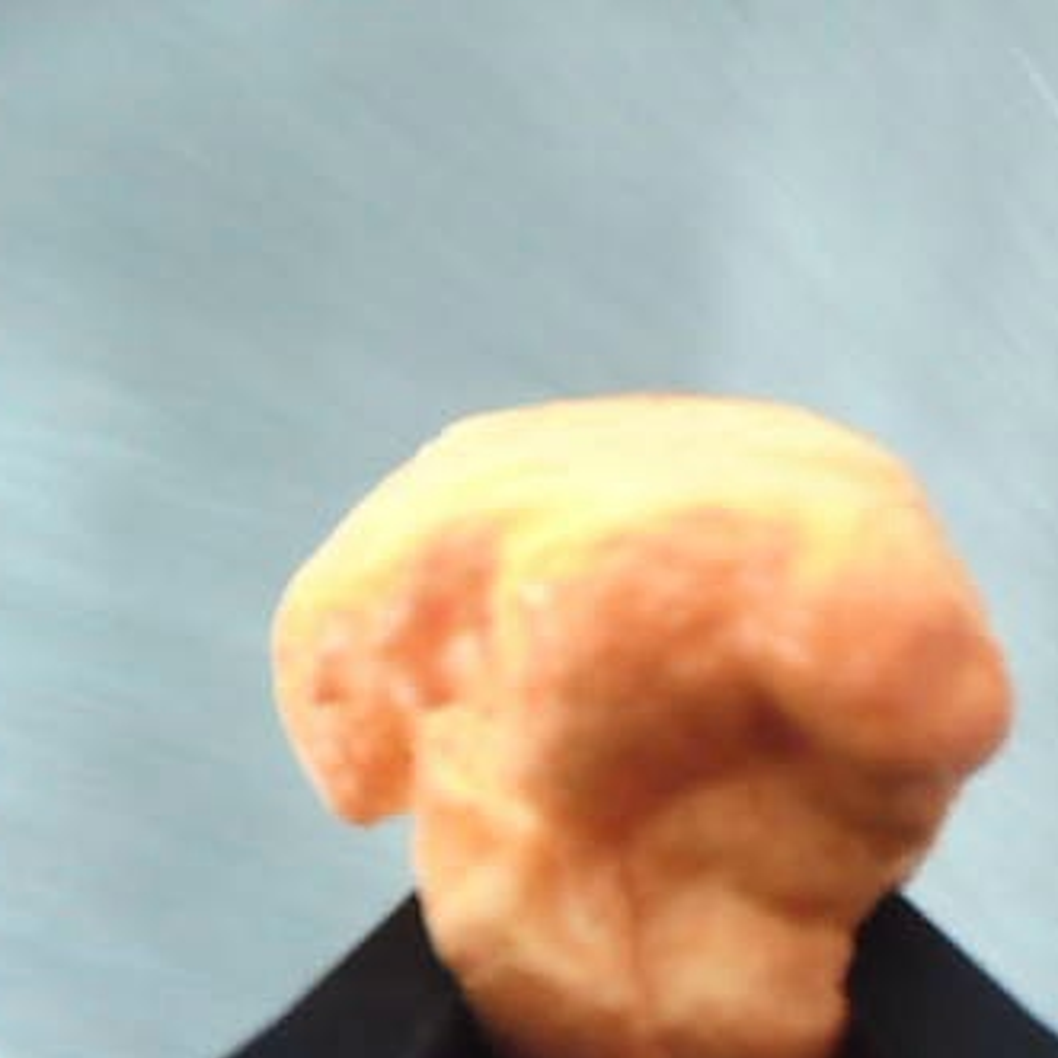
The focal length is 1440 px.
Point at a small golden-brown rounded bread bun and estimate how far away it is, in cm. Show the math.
Pixel: (653, 749)
Endpoints: (428, 925), (954, 556)
Size in pixels = √((954 − 428)² + (925 − 556)²) = 643 px
Real size ≈ 3.8 cm
Distance = focal length × real size / size in pixels = 1440 × 3.8 / 643 = 8.5 cm
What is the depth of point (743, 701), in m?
0.080
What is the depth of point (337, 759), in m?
0.087
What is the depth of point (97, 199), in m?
0.331
